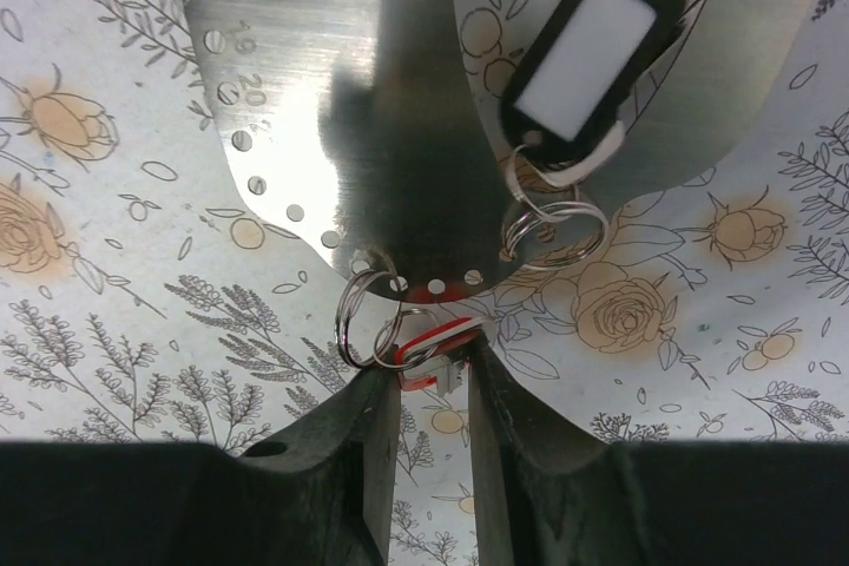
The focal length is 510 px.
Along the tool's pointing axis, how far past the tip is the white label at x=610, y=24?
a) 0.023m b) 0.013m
a) 0.023m
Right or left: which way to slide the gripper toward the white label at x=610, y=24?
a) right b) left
a) right
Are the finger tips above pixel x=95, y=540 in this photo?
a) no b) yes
b) yes
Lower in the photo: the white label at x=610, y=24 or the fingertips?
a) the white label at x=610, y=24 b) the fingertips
b) the fingertips
